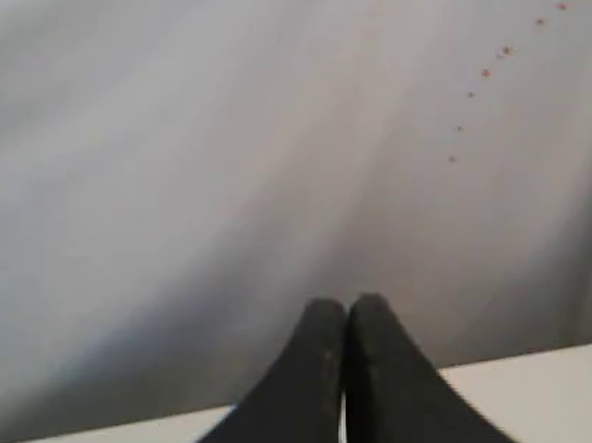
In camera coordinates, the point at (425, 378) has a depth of 91 mm.
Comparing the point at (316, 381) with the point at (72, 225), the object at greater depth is the point at (72, 225).
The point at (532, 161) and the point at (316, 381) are 653 mm apart.
